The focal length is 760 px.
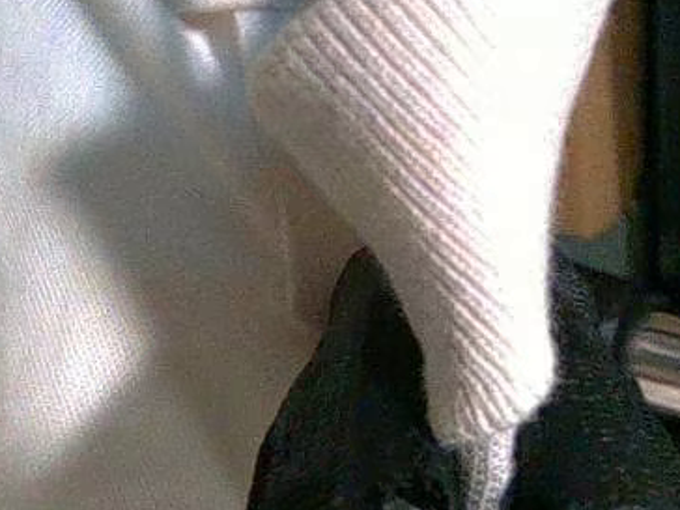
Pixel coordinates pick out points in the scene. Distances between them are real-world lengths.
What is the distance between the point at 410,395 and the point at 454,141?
0.069 feet

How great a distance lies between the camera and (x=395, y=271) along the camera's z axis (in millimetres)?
61

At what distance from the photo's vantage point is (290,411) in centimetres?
6.5

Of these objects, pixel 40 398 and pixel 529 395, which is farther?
pixel 40 398

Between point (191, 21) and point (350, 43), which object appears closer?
point (350, 43)

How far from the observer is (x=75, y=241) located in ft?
0.34

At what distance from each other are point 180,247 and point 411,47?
5.5 centimetres

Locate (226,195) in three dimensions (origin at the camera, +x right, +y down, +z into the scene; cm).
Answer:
(-1.4, -0.8, 9.7)

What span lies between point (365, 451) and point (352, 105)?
2.6 centimetres

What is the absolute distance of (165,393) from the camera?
10.2cm

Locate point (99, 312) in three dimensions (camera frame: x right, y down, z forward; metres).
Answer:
(-0.032, 0.008, 0.102)

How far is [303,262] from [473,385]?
0.113ft

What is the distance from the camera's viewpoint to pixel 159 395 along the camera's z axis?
0.333 feet

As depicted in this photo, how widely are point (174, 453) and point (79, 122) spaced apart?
0.151 feet

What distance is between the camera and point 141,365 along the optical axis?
10.2 cm

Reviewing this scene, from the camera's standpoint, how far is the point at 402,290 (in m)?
0.06

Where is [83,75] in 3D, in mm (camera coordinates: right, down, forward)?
(-35, -25, 102)

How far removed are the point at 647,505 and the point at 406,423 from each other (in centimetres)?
1.9

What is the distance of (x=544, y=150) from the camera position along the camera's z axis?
5.9 centimetres

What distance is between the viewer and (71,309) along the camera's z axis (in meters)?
0.10
